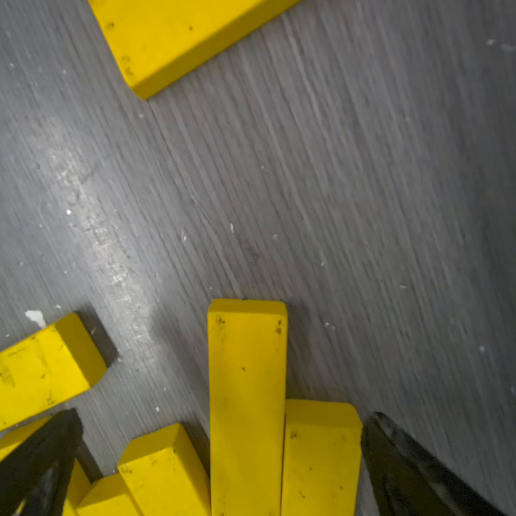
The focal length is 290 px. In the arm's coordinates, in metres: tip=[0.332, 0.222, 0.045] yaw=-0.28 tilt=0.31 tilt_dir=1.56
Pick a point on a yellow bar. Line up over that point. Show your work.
Yellow bar: at (323, 427)
Where the gripper would land: (239, 394)
Offset right in the picture ~ 0.033 m
Offset up in the picture ~ -0.012 m
Picture right, in the arm's axes = (cos(yaw), sin(yaw)) = (cos(-0.28), sin(-0.28)) = (0.961, -0.276)
Picture up, in the arm's axes = (-sin(yaw), cos(yaw)) = (0.276, 0.961)
Move = offset right * picture right + offset up * picture up = 0.033 * (0.961, -0.276) + (-0.012) * (0.276, 0.961) = (0.028, -0.021) m
Target = tip + move = (0.332, 0.222) + (0.028, -0.021) = (0.360, 0.201) m
Length of the move = sqrt(0.028**2 + (-0.021)**2) = 0.035 m
Lined up already (within 0.02 m)? 0.035 >= 0.02, so no
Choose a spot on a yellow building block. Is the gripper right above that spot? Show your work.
Yellow building block: at (246, 325)
Where the gripper would land: (239, 394)
Offset right in the picture ~ 0.003 m
Offset up in the picture ~ 0.026 m
Picture right, in the arm's axes = (cos(yaw), sin(yaw)) = (cos(-0.28), sin(-0.28)) = (0.961, -0.276)
Picture up, in the arm's axes = (-sin(yaw), cos(yaw)) = (0.276, 0.961)
Move = offset right * picture right + offset up * picture up = 0.003 * (0.961, -0.276) + 0.026 * (0.276, 0.961) = (0.010, 0.024) m
Target = tip + move = (0.332, 0.222) + (0.010, 0.024) = (0.342, 0.246) m
Length of the move = sqrt(0.010**2 + 0.024**2) = 0.026 m
Lined up (within 0.02 m)? 0.026 >= 0.02, so no
